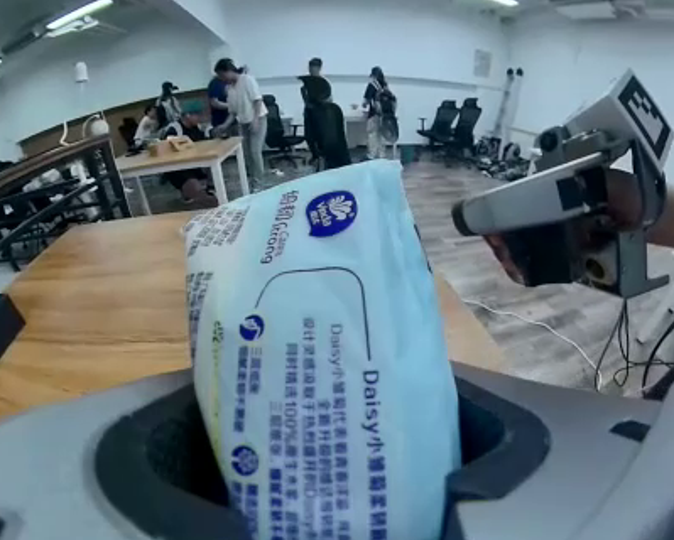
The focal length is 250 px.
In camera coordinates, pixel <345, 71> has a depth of 150 in.
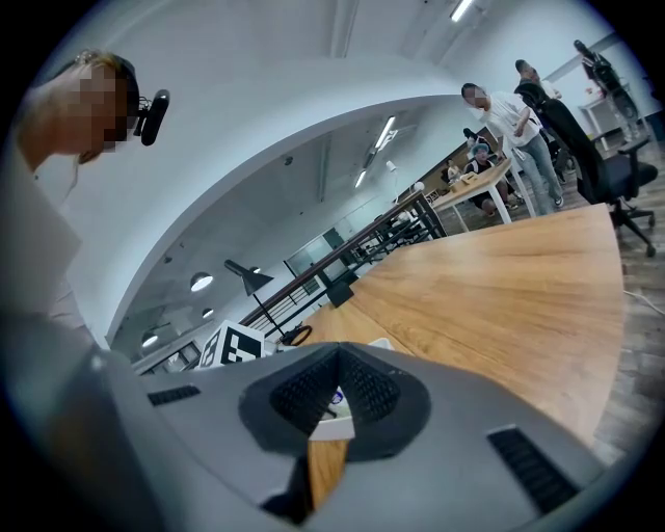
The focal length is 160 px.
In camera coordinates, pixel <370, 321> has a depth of 17 in.
